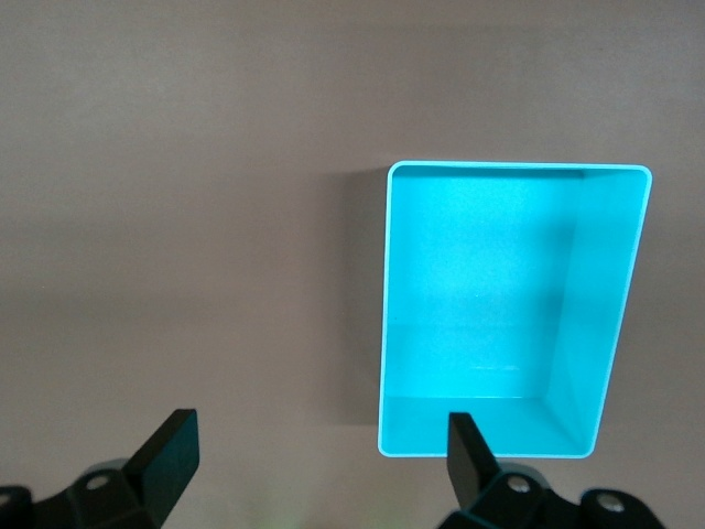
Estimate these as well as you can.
What is the depth gap between the gripper fingertips and the rectangular turquoise plastic bin located at <510, 258>, along the approach direction only in cm? A rough figure will do.

34 cm

How much do I need to move up or down, in my own frame, to center the gripper on the rectangular turquoise plastic bin located at <510, 258> in cm? A rough figure will do.

Up: 3 cm

Which way is the rectangular turquoise plastic bin located at <510, 258>, left or right of the gripper jaws?

Right

